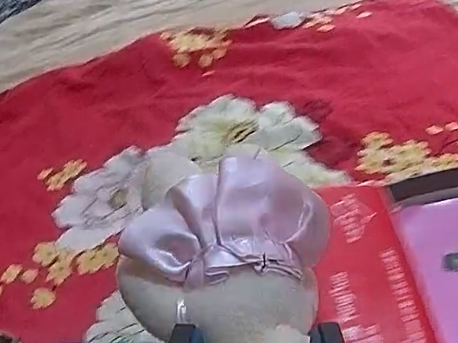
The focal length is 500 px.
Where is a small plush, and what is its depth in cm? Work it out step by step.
Pixel: (225, 247)
Opposite edges: (133, 312), (314, 317)
Apparent span = √((314 − 133)² + (317 − 312)²) = 181 px
True span ≈ 4.8 cm
Distance from the camera = focal length × true span ÷ apparent span = 500 × 4.8 ÷ 181 = 13.3 cm
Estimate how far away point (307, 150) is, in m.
0.492
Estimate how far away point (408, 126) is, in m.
0.491
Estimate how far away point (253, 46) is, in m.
0.659
